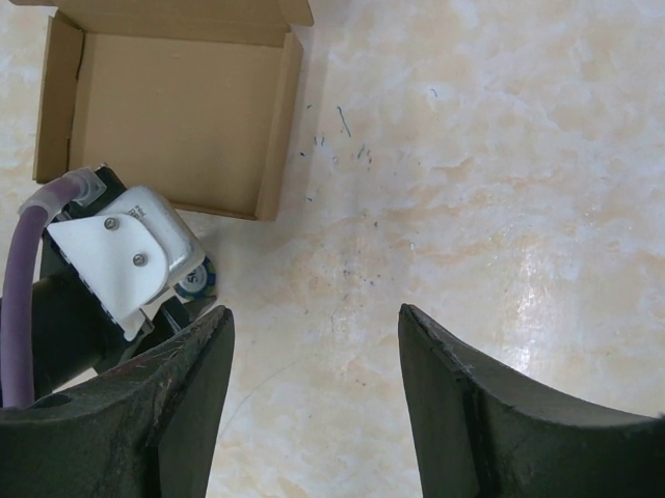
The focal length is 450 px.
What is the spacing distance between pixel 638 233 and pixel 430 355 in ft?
0.84

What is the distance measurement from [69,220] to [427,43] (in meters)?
0.26

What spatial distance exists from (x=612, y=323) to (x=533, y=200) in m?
0.10

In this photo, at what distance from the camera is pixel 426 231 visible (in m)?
0.32

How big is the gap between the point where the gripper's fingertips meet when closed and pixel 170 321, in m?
0.12

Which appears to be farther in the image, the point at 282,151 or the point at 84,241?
the point at 282,151

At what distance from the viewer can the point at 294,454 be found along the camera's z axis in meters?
0.35

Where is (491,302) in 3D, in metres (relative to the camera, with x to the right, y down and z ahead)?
(0.111, 0.037, 0.312)

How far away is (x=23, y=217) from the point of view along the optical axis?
0.457ft

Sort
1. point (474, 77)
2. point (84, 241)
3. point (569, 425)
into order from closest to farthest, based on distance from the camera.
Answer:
point (569, 425)
point (84, 241)
point (474, 77)

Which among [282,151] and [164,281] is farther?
[282,151]

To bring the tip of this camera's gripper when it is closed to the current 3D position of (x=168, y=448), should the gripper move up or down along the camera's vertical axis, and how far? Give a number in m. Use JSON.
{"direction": "down", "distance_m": 0.017}

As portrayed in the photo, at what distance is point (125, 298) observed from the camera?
0.18 meters

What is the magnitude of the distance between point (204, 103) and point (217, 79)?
21 millimetres

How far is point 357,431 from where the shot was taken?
0.34 m

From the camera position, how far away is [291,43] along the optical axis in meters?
0.31

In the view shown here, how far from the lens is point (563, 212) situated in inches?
11.80

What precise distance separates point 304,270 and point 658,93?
0.857ft

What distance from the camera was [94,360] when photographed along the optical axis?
21.3 cm

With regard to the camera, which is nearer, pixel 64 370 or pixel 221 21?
pixel 64 370

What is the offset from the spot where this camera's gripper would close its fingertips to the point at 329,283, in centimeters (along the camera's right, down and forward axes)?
(0.3, 0.5, 18.9)

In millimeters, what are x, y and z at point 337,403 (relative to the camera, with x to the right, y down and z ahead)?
(3, 117, 340)

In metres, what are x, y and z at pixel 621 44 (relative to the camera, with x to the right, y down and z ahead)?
(0.186, -0.132, 0.288)

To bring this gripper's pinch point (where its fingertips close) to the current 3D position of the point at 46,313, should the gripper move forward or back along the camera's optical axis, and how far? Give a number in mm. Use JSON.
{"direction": "forward", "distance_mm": 45}

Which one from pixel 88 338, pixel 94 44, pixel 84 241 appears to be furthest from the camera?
pixel 94 44

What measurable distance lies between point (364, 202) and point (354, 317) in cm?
8.5

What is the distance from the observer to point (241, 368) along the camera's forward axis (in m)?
0.36
